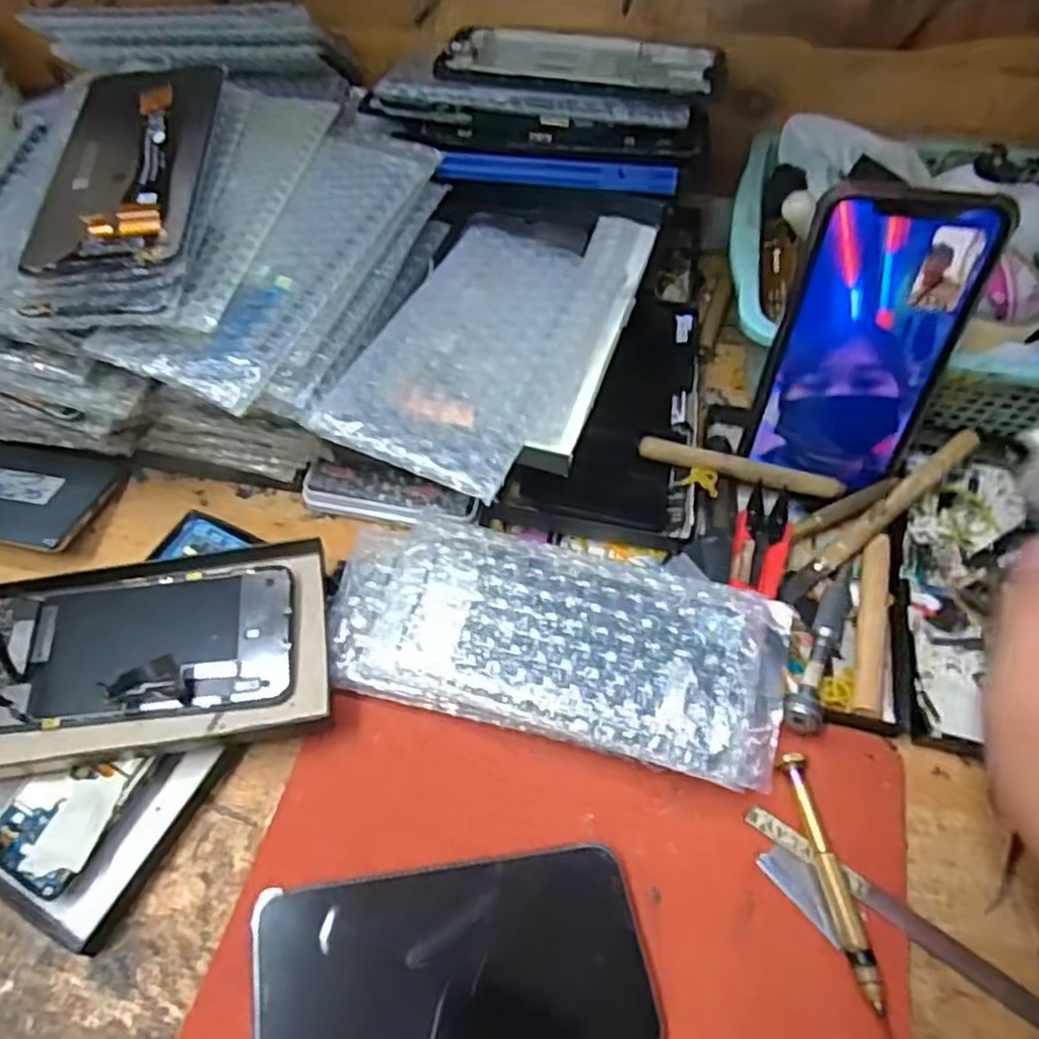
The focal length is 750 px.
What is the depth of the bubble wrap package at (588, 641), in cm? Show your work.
Edge pixels: (336, 589), (781, 703)
True size ≈ 21.0 cm
Apparent size = sqrt((781 - 336)^2 + (703 - 589)^2) = 459 px
Distance from the camera = focal length * true size / apparent size = 750 * 21.0 / 459 = 34.3 cm
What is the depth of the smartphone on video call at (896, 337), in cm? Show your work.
Edge pixels: (947, 190), (845, 490)
True size ≈ 15.0 cm
Apparent size = sqrt((947 - 845)^2 + (490 - 190)^2) = 317 px
Distance from the camera = focal length * true size / apparent size = 750 * 15.0 / 317 = 35.5 cm
